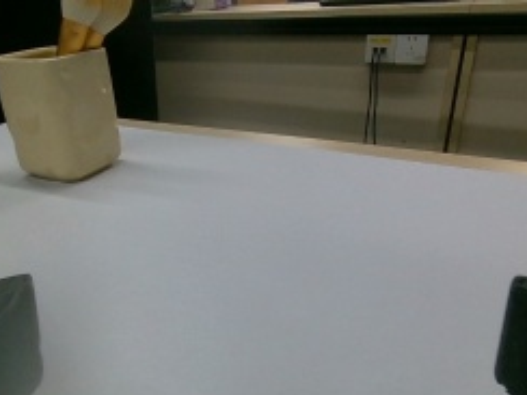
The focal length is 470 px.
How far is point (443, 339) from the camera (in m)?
0.218
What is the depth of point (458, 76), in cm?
132.8
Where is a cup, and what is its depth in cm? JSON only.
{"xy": [55, 87], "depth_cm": 38.8}
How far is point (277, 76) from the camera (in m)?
1.563
